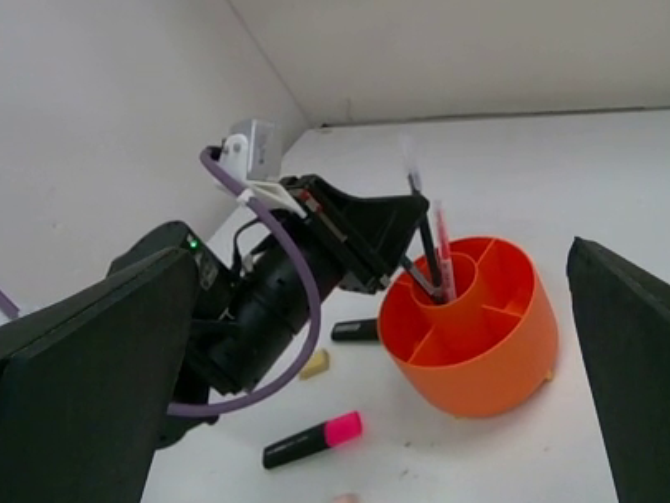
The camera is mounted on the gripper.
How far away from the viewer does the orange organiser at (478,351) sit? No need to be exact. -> 22 inches
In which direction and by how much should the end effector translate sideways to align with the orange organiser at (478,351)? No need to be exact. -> 3 inches right
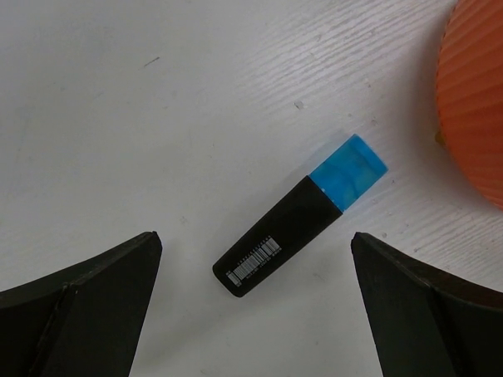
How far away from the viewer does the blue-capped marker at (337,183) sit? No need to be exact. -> 6 inches
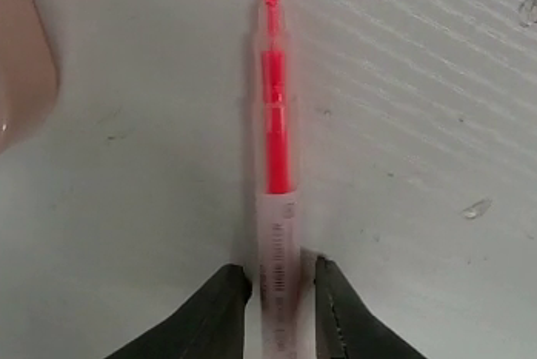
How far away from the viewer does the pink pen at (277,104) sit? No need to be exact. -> 5 inches
